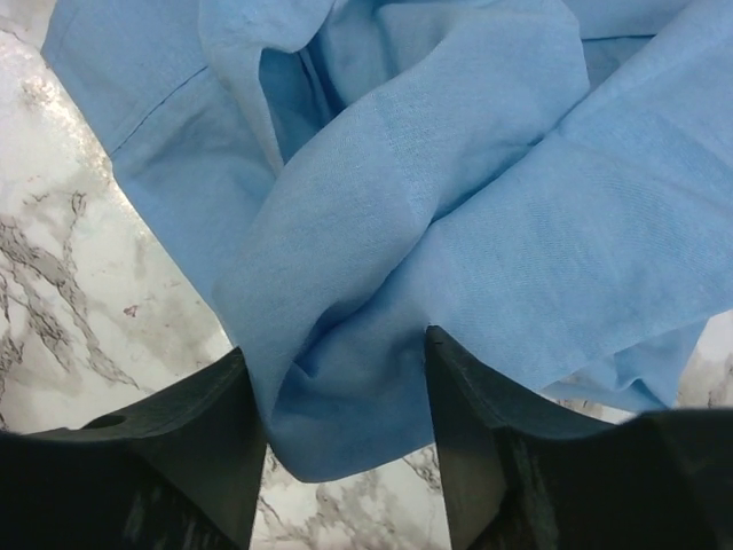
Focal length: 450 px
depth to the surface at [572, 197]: 166 millimetres
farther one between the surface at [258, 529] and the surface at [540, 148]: the surface at [258, 529]
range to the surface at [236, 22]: 156 millimetres
